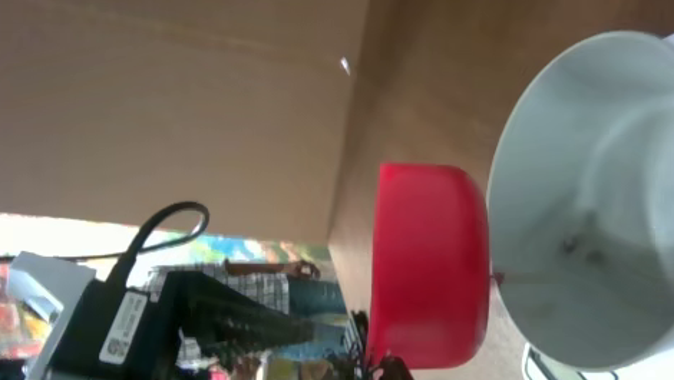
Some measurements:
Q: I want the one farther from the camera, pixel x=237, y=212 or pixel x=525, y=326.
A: pixel x=237, y=212
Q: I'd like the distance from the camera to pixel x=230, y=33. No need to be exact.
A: 90cm
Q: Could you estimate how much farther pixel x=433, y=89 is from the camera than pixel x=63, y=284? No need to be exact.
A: 33cm
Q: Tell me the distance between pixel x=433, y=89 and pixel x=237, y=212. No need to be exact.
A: 62cm
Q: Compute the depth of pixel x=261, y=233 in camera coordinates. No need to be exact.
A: 106cm
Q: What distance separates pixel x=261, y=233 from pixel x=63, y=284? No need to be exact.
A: 87cm
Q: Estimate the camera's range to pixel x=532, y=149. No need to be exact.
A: 21cm
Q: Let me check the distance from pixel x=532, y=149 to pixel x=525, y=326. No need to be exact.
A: 8cm
